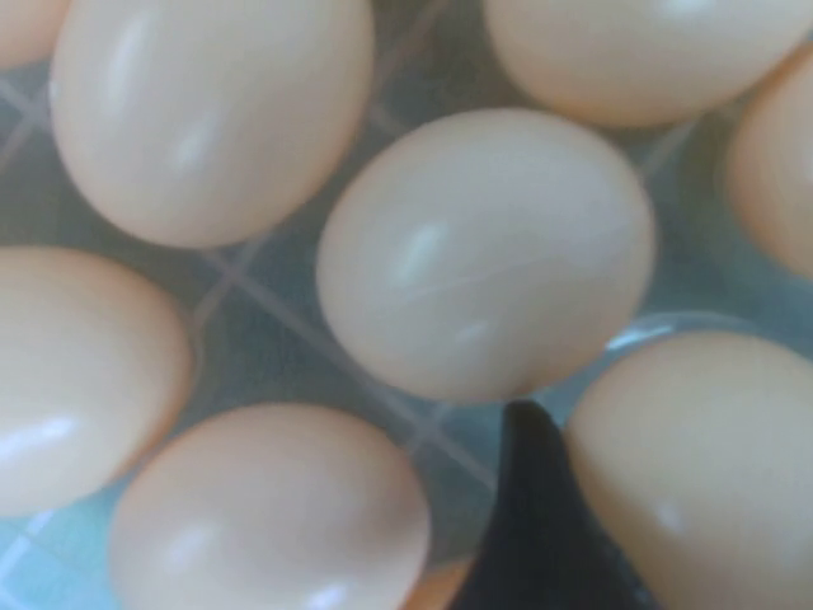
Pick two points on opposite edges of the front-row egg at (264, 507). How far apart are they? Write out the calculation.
True size ≈ 5.0 cm
Edges: (121, 507), (427, 507)
Apparent size = 427 − 121 = 306 px
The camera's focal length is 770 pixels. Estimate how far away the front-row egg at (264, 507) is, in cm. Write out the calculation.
Depth = focal length × true size ÷ apparent size = 770 × 5.0 ÷ 306 = 12.6 cm
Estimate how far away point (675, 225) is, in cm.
14.3
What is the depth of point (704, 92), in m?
0.108
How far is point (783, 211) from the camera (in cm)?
11.2
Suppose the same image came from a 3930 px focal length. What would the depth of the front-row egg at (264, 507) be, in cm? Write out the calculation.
Depth = focal length × true size ÷ apparent size = 3930 × 5.0 ÷ 306 = 64.2 cm
